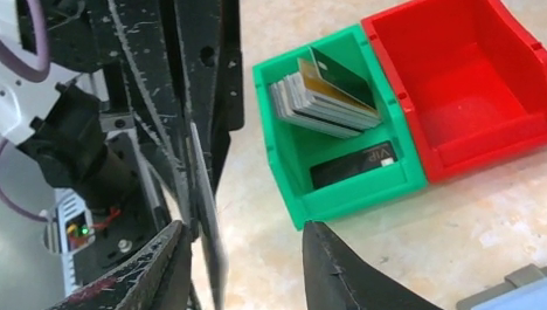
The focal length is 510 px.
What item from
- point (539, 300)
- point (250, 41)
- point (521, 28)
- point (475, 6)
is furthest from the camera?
point (250, 41)

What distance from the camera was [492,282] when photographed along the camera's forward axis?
38.7 cm

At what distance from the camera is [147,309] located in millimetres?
87

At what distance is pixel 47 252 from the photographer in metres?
0.586

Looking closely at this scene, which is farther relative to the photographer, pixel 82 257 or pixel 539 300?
pixel 82 257

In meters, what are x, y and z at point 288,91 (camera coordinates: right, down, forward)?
(0.014, -0.062, 0.503)

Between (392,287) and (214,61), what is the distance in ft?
0.519

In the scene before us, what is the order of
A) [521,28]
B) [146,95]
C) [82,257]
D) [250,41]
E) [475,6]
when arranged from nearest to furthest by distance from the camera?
[146,95] → [521,28] → [475,6] → [82,257] → [250,41]

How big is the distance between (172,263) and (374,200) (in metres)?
0.344

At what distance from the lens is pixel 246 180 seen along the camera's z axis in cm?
54.6

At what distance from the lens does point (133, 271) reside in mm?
101

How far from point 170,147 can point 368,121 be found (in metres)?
0.328

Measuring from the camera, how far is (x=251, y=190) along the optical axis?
1.754 ft

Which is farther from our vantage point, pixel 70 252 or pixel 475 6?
pixel 70 252

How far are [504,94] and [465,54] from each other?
0.069m

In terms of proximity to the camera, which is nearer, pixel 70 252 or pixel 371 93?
pixel 371 93

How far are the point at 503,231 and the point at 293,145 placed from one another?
211mm

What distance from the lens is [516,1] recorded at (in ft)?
1.849

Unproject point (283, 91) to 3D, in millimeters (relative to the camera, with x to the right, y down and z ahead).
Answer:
(9, -63, 506)

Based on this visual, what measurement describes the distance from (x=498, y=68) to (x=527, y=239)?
184 millimetres

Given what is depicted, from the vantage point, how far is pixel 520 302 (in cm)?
35.4

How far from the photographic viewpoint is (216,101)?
0.259 metres

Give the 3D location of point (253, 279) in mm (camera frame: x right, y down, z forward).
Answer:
(-19, 115, 467)
